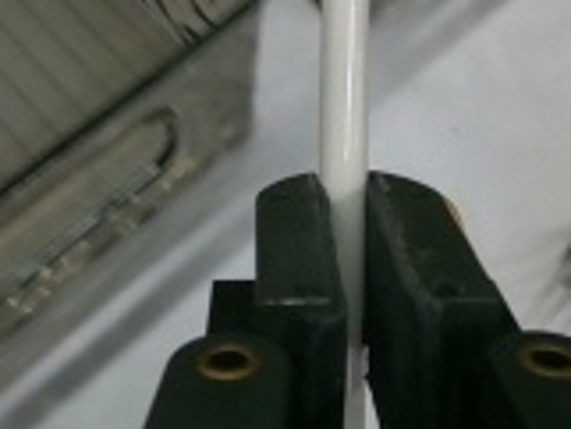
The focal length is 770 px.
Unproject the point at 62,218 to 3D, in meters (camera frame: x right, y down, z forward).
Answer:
(-0.051, 0.001, 0.174)

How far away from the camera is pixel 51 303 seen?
213 millimetres

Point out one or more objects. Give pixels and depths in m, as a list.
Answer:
- white chopstick [345, 26]: 0.087 m

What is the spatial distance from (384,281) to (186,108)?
10.6 centimetres

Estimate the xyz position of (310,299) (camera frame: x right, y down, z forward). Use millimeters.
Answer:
(2, 8, 74)

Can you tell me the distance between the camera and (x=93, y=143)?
0.515 ft

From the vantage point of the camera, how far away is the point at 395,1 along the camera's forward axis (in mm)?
253

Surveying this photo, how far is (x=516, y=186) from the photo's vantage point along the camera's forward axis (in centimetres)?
23.5

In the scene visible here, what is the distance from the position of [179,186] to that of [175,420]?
162 mm

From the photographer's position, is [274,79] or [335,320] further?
[274,79]

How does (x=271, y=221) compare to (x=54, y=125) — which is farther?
(x=54, y=125)

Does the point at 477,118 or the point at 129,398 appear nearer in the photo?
the point at 129,398

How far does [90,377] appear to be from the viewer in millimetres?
211

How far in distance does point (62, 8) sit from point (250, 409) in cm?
21.1

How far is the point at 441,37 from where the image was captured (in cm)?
25.0

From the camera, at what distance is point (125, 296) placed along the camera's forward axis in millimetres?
218

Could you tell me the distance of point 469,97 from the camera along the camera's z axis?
244 mm

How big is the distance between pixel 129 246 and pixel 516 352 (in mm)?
166
